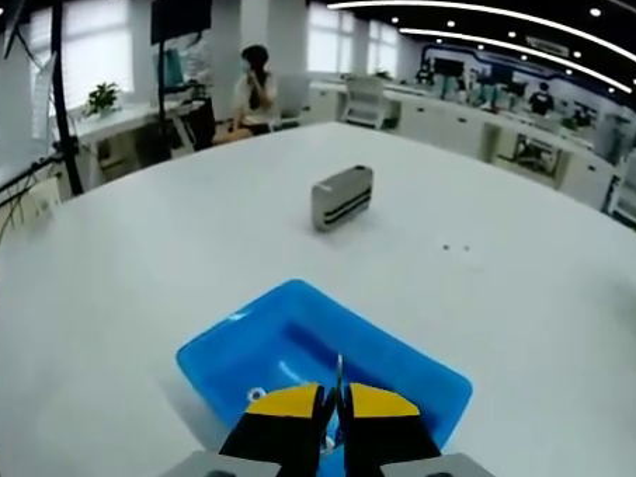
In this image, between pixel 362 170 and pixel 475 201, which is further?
pixel 475 201

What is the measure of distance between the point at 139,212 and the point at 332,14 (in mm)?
6108

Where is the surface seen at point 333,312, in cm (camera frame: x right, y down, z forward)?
(1.2, 5.7, 22.3)

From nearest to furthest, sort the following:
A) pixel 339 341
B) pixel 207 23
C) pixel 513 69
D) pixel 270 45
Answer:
pixel 339 341 < pixel 207 23 < pixel 270 45 < pixel 513 69

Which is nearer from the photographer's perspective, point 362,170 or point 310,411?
point 310,411

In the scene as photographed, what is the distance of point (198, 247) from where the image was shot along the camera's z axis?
0.372 metres

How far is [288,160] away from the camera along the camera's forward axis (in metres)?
0.676

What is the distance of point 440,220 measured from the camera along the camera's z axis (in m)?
0.452

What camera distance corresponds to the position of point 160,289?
0.299m

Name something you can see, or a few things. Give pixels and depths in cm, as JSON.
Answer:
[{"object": "grey box", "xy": [341, 195], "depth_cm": 40.0}]

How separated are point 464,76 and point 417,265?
5610 millimetres

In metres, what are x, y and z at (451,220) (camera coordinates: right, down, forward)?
(0.218, -0.029, 0.453)

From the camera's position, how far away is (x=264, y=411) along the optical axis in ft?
0.254

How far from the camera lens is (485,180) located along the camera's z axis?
2.106 feet

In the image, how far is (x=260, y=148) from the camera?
770mm

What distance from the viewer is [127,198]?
0.503 meters

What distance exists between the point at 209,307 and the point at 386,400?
0.775 ft

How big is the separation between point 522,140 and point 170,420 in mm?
4995
